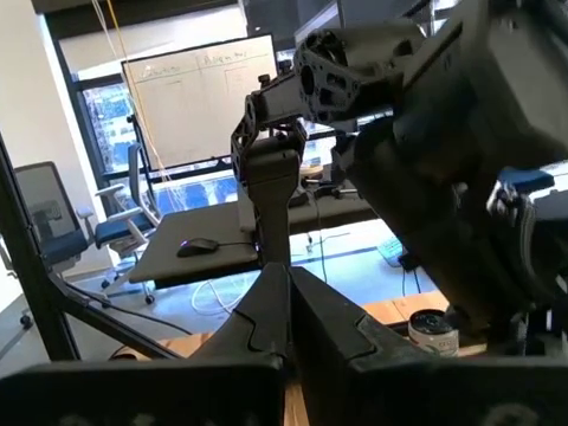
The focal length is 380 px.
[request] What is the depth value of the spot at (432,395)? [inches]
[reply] I'd estimate 1.5 in.
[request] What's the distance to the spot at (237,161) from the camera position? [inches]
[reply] It's 18.3 in away.
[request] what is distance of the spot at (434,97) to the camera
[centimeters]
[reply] The camera is 17.3 cm from the spot at (434,97).
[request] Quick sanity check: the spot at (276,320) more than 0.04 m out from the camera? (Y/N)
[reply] Y
